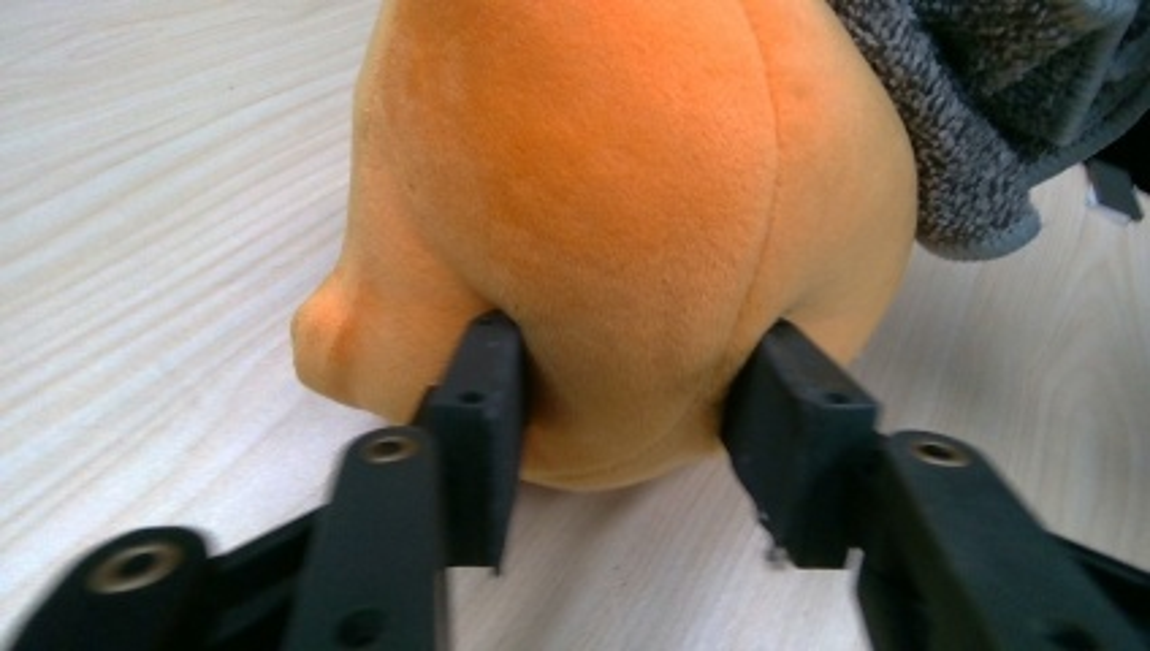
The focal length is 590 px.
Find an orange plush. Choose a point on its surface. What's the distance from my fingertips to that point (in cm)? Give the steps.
Where the fingertips would meet: at (625, 364), depth ≈ 11.4 cm
Orange plush: at (633, 169), depth ≈ 7.6 cm
Ahead = object depth − fingertip depth = 7.6 − 11.4 = -3.8 cm
Right of the fingertips ≈ -0.2 cm
Down from the fingertips ≈ -2.8 cm
Total distance = √(ahead² + right² + down²) = √((-3.8)² + (-0.2)² + (-2.8)²) = 4.7 cm
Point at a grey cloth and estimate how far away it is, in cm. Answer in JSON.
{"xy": [1015, 74], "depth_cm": 11.3}
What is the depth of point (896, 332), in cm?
21.1
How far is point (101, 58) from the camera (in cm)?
22.4
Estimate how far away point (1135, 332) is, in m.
0.237
